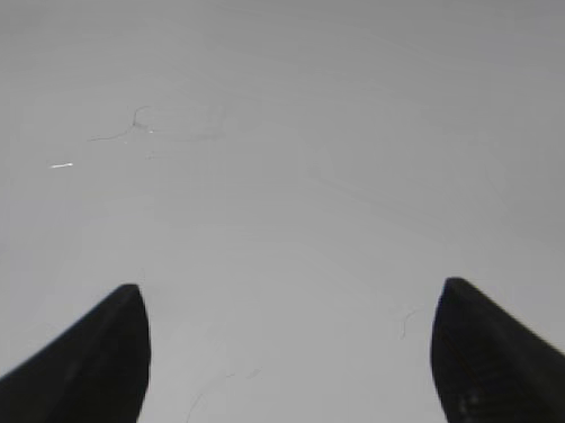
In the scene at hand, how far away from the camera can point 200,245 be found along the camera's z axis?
14.97 inches

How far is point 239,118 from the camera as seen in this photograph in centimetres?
45.7

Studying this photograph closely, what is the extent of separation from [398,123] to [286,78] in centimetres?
10.9

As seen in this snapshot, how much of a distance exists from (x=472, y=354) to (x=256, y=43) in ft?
1.514

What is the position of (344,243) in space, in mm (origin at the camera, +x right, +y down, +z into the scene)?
(43, 22, 381)

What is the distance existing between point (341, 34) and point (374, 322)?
0.986 feet

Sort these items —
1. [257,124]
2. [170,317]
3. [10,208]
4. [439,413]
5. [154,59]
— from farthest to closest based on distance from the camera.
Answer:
[154,59]
[257,124]
[10,208]
[170,317]
[439,413]

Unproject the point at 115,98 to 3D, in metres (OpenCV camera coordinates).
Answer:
(-0.140, -0.095, 0.470)

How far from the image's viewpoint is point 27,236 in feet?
1.263

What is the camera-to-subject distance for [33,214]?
0.396m

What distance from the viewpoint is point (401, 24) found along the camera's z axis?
0.538 metres

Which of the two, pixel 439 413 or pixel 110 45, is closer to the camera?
pixel 439 413

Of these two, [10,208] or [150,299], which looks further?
[10,208]

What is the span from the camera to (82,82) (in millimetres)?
482

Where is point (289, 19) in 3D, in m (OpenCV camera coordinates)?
(0.007, -0.188, 0.541)

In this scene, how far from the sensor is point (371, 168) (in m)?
0.424

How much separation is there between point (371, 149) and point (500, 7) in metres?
0.246

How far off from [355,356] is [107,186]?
0.218 metres

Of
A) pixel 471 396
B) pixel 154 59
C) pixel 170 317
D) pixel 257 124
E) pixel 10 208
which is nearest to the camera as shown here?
pixel 471 396

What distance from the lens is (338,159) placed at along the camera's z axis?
1.409ft

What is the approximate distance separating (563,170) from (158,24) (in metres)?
0.384

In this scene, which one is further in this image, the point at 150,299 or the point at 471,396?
the point at 150,299

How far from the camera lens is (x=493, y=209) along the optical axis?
15.74 inches
